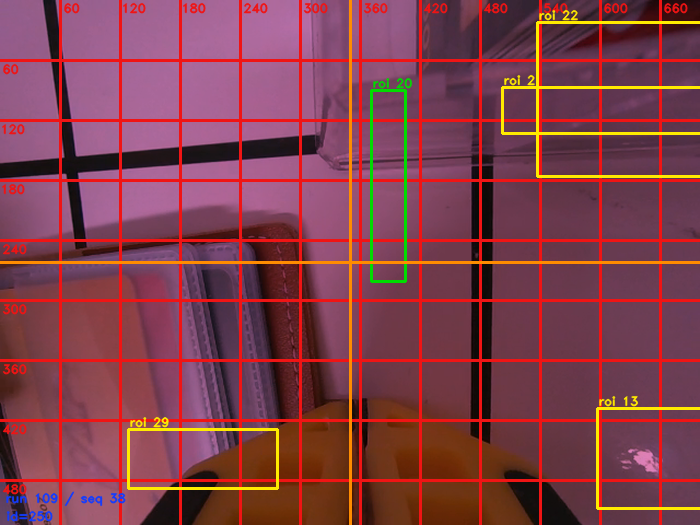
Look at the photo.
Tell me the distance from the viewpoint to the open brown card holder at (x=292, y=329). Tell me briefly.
9.2 centimeters.
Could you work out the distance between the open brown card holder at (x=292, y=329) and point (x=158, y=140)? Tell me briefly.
Straight line: 5.4 centimeters.
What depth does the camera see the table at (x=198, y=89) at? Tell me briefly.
About 9.5 centimeters.
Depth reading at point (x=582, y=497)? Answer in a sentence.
I'd say 8.5 centimeters.
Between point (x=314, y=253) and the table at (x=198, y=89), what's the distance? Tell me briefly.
Roughly 4.5 centimeters in a straight line.
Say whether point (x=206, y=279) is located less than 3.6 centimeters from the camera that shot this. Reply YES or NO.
NO.
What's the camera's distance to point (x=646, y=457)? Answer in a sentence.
It's about 8.0 centimeters away.
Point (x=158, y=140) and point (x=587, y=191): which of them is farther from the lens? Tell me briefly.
Probably point (x=158, y=140).
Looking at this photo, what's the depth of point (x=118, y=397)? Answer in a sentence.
It's 9.7 centimeters away.
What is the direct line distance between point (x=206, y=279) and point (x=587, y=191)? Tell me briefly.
About 7.5 centimeters apart.
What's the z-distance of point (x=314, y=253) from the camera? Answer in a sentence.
Its depth is about 9.3 centimeters.
